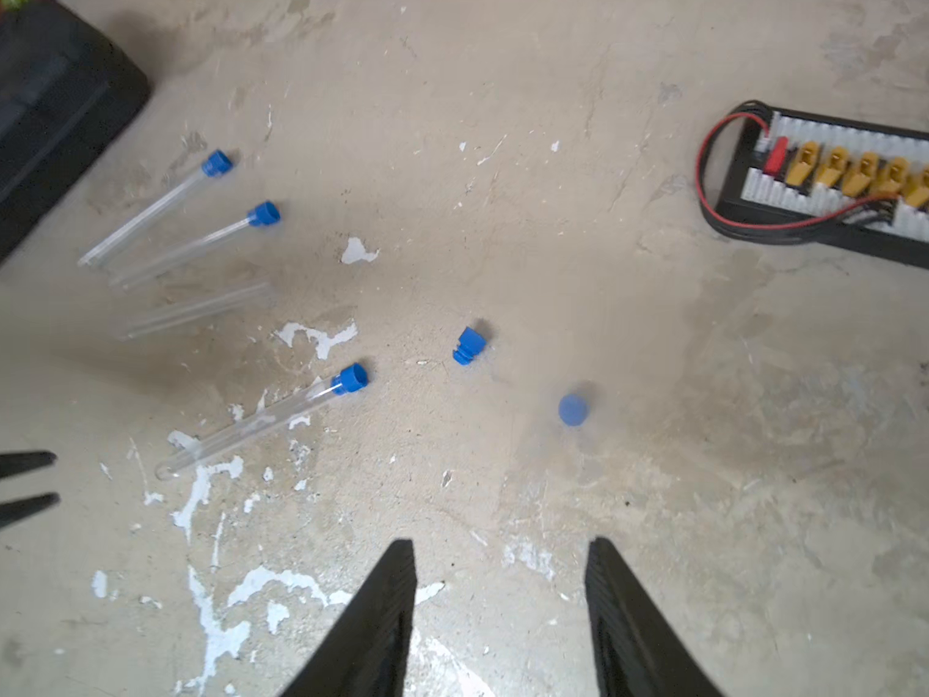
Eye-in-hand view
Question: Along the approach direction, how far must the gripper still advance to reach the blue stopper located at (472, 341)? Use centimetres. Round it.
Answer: Still 16 centimetres.

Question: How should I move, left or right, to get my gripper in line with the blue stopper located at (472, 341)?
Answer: Easy: left.

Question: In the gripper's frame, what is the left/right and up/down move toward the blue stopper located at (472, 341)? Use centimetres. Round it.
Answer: Move 2 centimetres to the left and 3 centimetres down.

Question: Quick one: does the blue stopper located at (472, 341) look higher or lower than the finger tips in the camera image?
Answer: In the camera image, the blue stopper located at (472, 341) appears higher than the finger tips.

